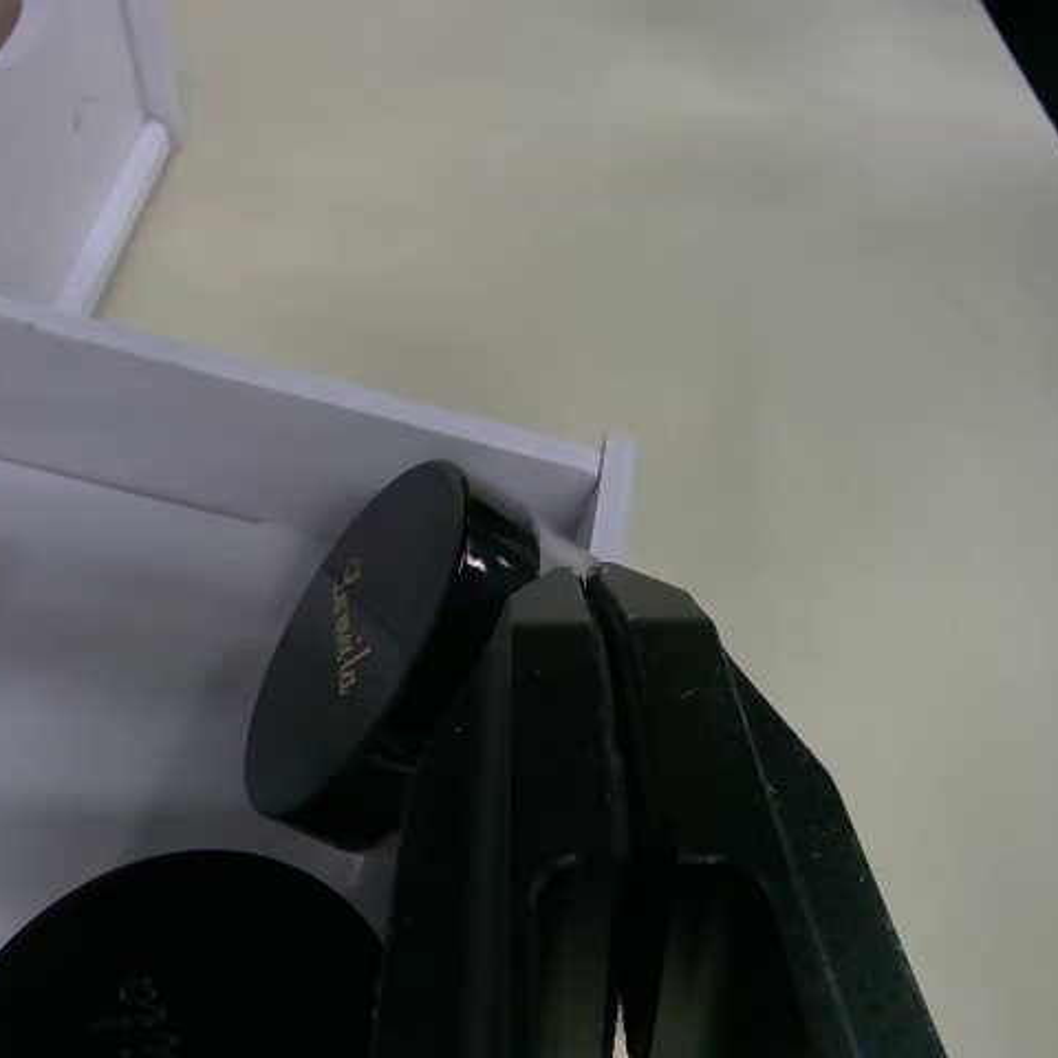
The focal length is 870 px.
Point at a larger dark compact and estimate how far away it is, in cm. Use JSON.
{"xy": [128, 973], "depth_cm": 9.9}
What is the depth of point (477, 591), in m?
0.10
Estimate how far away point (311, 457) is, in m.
0.15
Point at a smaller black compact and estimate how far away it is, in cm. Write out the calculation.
Position in the image: (378, 653)
Edge pixels: (285, 824), (473, 490)
Span in the image = √((473 - 285)² + (824 - 490)²) = 383 px
Real span ≈ 4.7 cm
Distance = focal length × real span / span in the image = 870 × 4.7 / 383 = 10.7 cm
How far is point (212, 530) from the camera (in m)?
0.17
